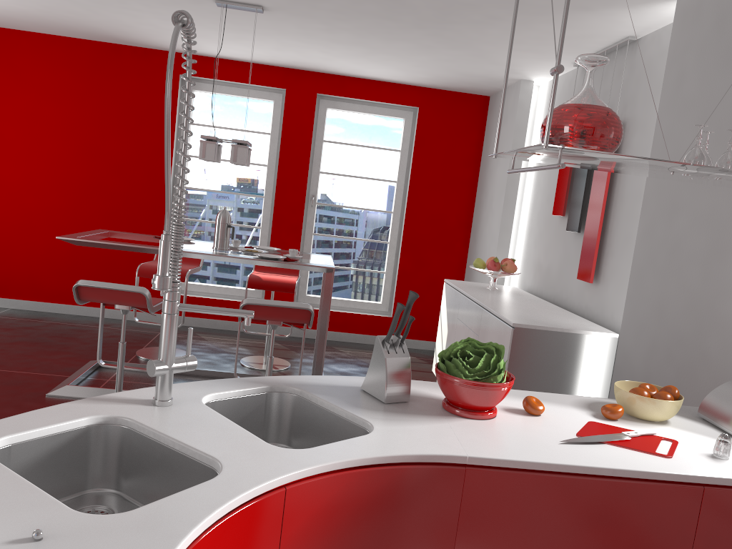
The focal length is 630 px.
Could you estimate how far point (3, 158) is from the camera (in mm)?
5950

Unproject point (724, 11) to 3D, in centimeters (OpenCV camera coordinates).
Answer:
(151, -111, 267)

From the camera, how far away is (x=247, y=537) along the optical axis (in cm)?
121

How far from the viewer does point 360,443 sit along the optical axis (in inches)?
58.7

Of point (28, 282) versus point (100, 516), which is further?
point (28, 282)

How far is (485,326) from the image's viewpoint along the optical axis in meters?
3.95

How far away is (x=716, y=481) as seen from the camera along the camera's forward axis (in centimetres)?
156

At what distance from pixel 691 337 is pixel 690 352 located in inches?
2.5

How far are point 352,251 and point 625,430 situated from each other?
15.7 ft

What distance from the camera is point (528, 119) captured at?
217 inches

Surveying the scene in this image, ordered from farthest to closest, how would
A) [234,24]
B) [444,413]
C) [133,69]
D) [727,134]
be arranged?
1. [133,69]
2. [234,24]
3. [727,134]
4. [444,413]

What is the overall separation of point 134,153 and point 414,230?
2.80m

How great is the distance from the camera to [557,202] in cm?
463

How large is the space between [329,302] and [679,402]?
244 cm

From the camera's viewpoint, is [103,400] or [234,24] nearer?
[103,400]

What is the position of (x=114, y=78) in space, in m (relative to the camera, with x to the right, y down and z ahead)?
(-2.36, -1.84, 5.94)

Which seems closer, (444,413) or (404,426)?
(404,426)

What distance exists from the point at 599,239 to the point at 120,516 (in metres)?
3.49

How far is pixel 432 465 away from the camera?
1485mm

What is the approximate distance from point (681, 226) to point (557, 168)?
1551 millimetres

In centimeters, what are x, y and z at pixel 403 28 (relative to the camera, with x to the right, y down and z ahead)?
(25, -164, 423)

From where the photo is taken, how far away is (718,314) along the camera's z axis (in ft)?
8.17

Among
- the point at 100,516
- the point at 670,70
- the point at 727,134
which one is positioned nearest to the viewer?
the point at 100,516
